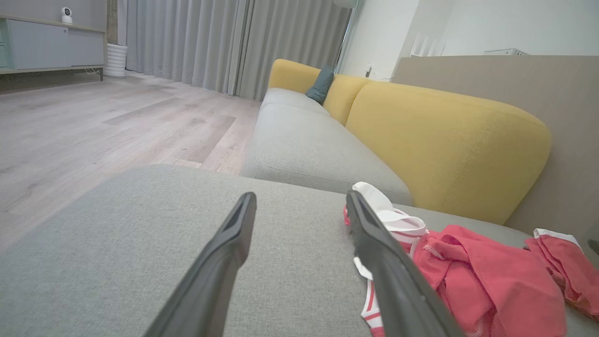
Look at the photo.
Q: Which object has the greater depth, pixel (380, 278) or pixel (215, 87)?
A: Pixel (215, 87).
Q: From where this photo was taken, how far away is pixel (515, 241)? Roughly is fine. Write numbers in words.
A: Fifty-three centimetres.
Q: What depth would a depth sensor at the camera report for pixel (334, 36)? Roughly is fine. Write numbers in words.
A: Three hundred thirty-six centimetres.
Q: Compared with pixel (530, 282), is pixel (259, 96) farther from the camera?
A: Yes.
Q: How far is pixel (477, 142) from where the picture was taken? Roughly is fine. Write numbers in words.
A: Sixty-four centimetres.
